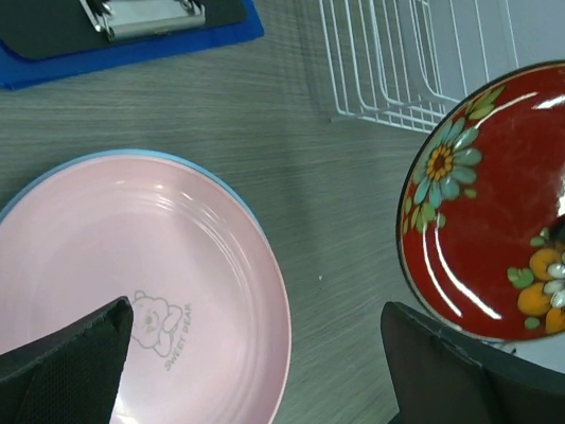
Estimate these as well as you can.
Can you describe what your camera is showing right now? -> I see a pink plate with a bear design and a blue edge, a glossy red round item with painted flowers, a white wire rack, and a black and blue item with a metal clip, all around a grey wood-look surface with my black gripper fingers in view.
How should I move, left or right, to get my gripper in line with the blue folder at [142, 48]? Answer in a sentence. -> The blue folder at [142, 48] lies to the gripper's left.
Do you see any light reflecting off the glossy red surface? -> Yes, there are bright white streaks of reflected light on it.
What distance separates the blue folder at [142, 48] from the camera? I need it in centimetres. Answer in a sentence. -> As far as I can tell, the blue folder at [142, 48] is 28.3 centimeters from the camera.
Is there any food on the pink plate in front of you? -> No, the pink plate is empty.
